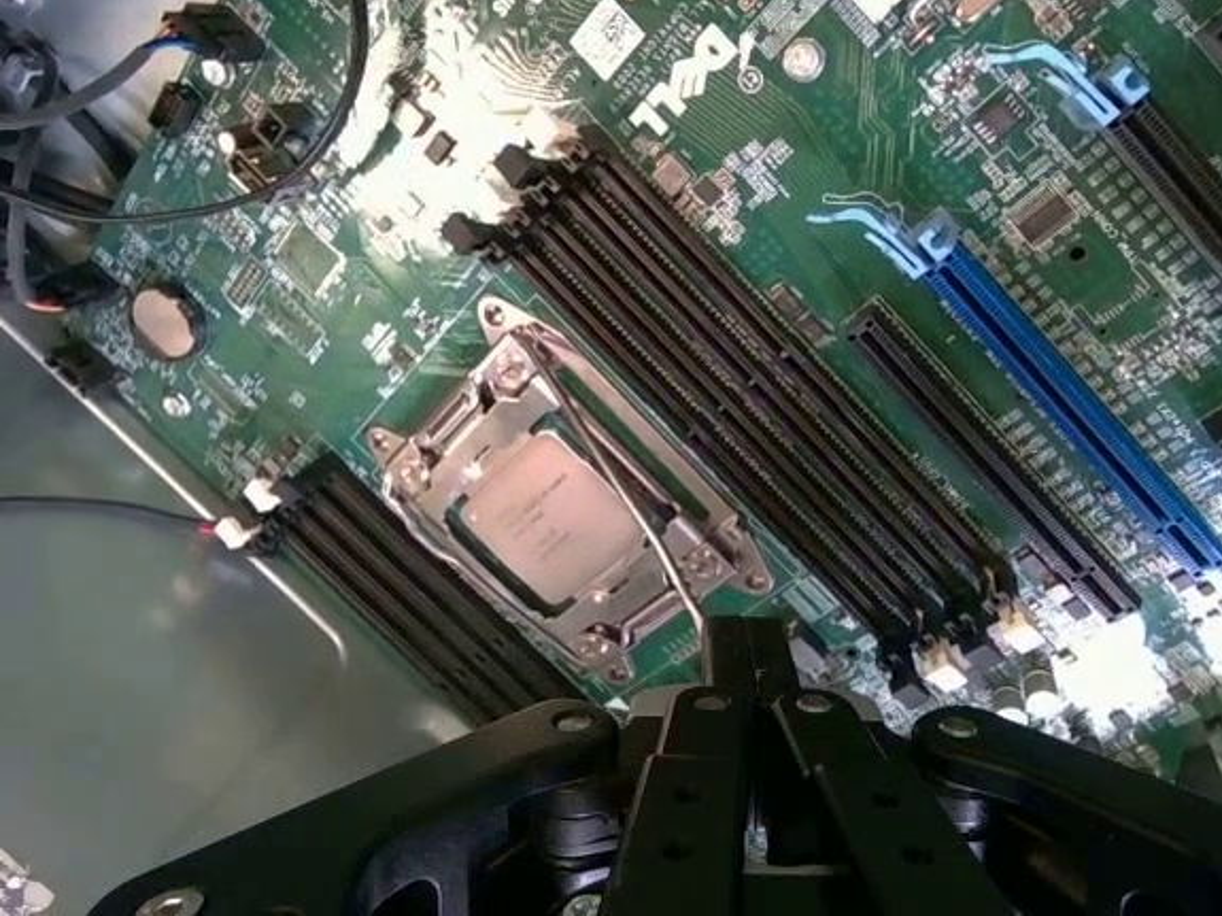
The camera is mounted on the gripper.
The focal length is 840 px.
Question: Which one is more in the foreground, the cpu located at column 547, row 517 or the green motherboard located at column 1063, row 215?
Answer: green motherboard

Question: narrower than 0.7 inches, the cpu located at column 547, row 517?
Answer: No.

